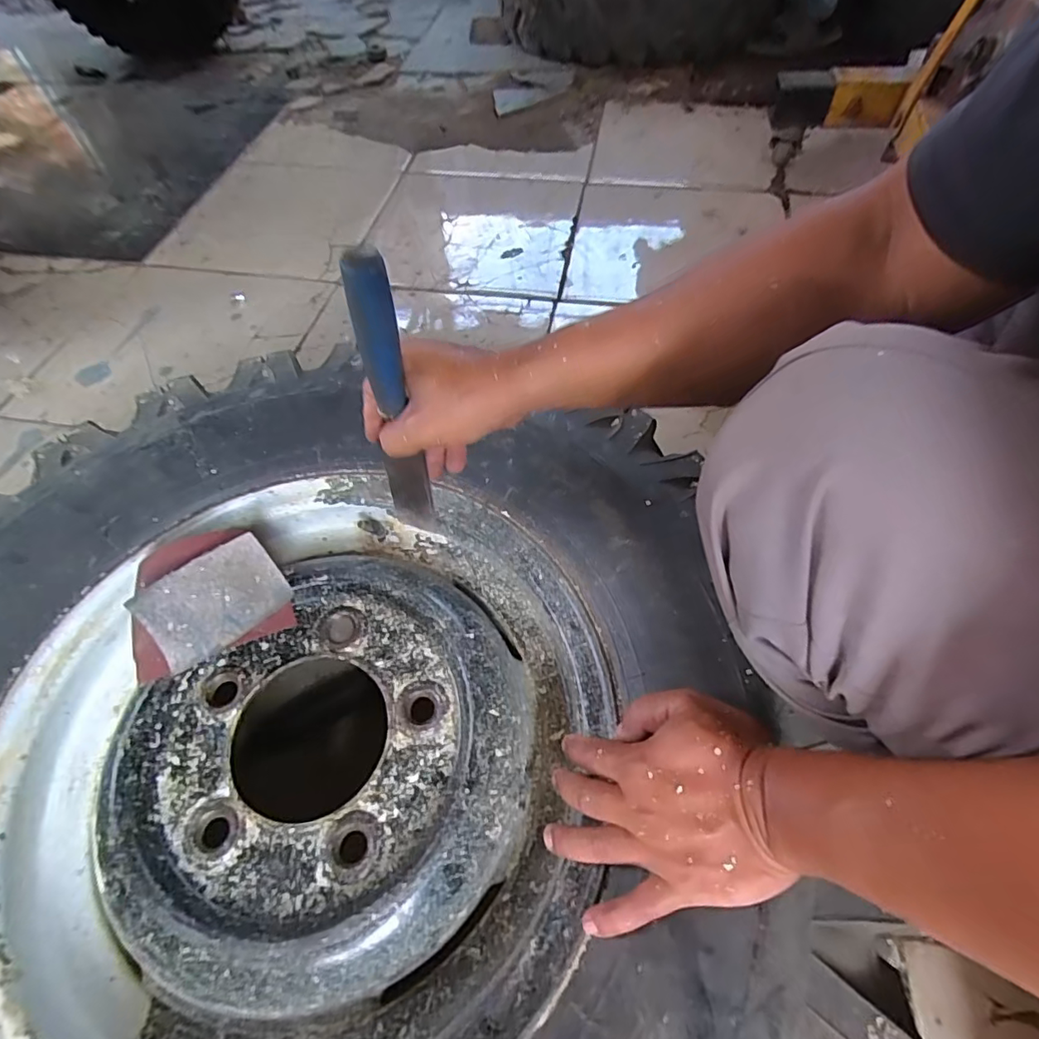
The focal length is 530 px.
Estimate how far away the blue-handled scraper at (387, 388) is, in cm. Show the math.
Edge pixels: (359, 245), (415, 525)
True span ~ 20.2 cm
Span in the image = sqrt((415 - 359)**2 + (525 - 245)**2) = 286 px
Distance = focal length * true span / span in the image = 530 * 20.2 / 286 = 37.4 cm
